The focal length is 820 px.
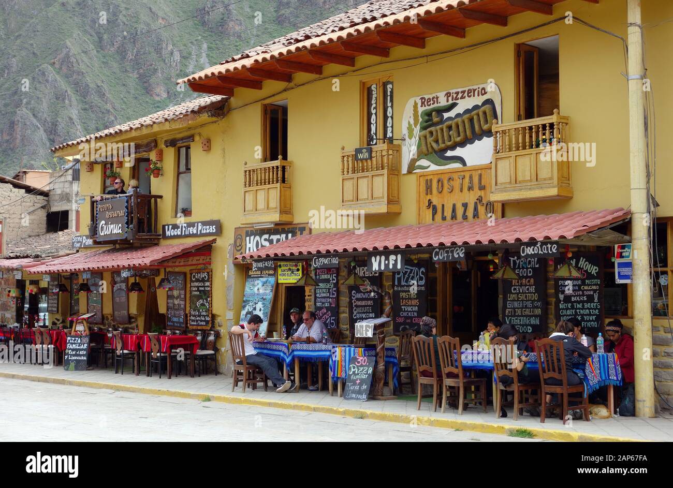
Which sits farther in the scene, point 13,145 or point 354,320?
point 13,145

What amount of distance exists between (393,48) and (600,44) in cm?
447

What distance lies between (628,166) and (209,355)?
35.6 ft

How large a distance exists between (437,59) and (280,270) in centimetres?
535

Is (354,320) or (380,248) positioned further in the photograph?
(354,320)

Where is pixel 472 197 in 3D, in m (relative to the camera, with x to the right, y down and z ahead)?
(2.38, -0.80, 14.31)

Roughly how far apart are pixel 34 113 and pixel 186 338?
130ft

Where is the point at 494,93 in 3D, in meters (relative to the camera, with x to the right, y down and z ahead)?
(2.73, -2.60, 14.16)

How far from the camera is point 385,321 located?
575 inches

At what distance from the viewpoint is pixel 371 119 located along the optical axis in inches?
651

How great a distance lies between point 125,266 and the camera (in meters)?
19.8

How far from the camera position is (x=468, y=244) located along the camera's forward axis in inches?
489

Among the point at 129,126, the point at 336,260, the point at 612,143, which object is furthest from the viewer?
the point at 129,126

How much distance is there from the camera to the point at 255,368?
51.9 feet

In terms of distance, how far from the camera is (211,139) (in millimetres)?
20406

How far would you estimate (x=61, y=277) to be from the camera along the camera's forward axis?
84.1 feet

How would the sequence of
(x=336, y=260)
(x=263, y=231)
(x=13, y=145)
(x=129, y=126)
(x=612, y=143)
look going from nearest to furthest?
(x=612, y=143), (x=336, y=260), (x=263, y=231), (x=129, y=126), (x=13, y=145)

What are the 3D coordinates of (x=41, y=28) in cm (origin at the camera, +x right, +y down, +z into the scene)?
(-2163, -1584, 6025)

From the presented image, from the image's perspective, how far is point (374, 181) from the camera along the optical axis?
15.7 m

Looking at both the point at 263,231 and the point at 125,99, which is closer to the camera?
the point at 263,231

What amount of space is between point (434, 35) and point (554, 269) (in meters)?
4.84

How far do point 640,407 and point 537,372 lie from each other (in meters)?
1.47

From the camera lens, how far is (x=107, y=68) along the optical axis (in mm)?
59375
